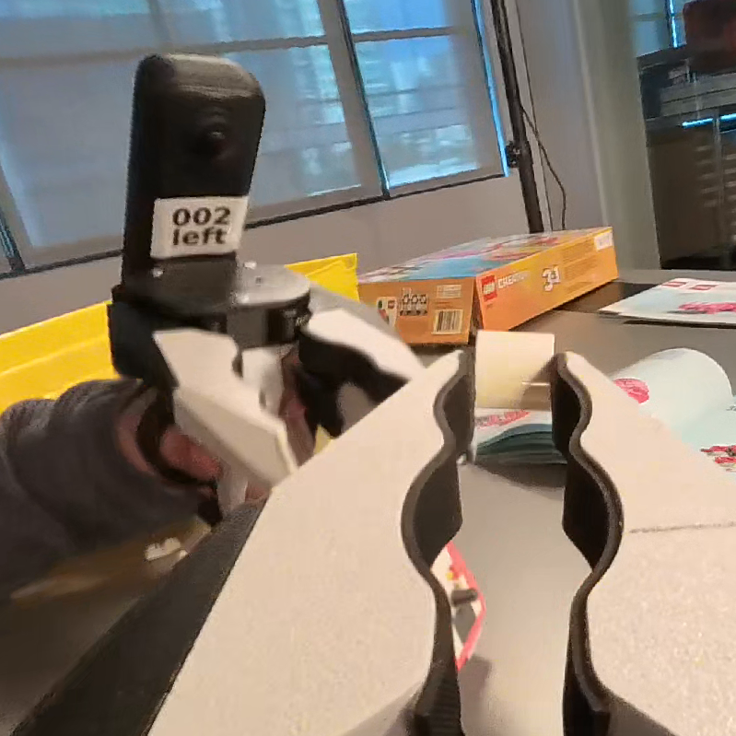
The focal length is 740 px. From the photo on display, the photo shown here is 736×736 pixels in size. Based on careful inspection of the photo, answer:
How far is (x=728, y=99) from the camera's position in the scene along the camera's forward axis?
3.705 meters

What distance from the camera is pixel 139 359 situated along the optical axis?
0.274m

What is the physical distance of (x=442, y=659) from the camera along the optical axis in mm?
73

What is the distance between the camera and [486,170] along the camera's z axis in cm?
393.7

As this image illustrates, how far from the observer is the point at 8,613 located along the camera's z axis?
0.384m

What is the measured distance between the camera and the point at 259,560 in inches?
3.53

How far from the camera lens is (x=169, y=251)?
1.121 ft

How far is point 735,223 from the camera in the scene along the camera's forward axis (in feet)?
12.447

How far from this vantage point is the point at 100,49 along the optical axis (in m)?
3.167
